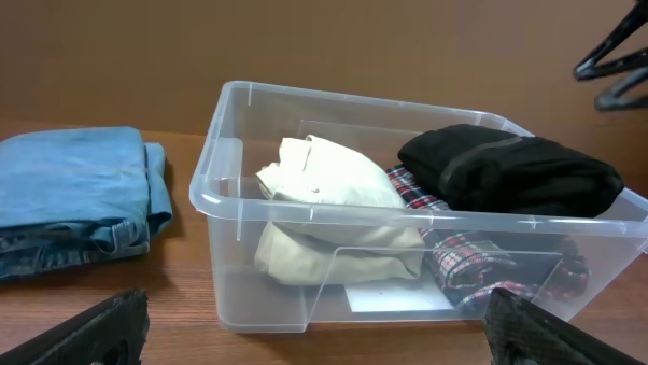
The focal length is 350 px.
Tell me the distance from the viewpoint to the container near (265, 294). (Unit: inches)
10.1 in.
What depth does the camera see the surface at (257, 286) at? (Unit: inches)
9.8 in.
i need the depth for the surface at (24, 40)
(Unit: inches)
18.6 in.
Camera-wise, the surface at (452, 202) or the surface at (17, 248), which is closer?
The surface at (17, 248).
How far would I have to move to get from the container near (265, 294) to the surface at (17, 248) in a straight line? (Unit: inches)
7.7 in.
